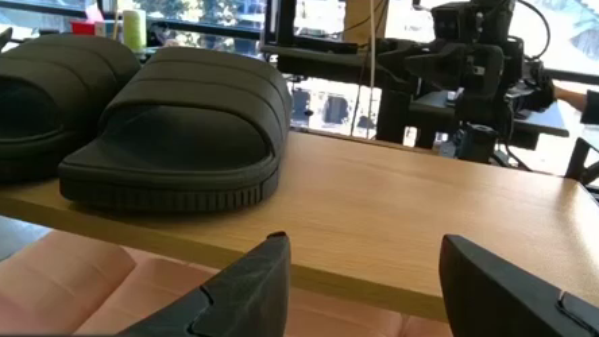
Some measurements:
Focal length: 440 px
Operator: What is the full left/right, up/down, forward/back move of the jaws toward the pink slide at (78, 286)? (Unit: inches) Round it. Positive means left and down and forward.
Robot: +8, +5, +7
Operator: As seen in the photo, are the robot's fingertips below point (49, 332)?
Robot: No.
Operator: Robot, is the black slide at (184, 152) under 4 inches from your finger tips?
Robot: No.
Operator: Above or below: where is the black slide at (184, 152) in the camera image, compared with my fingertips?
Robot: Above.
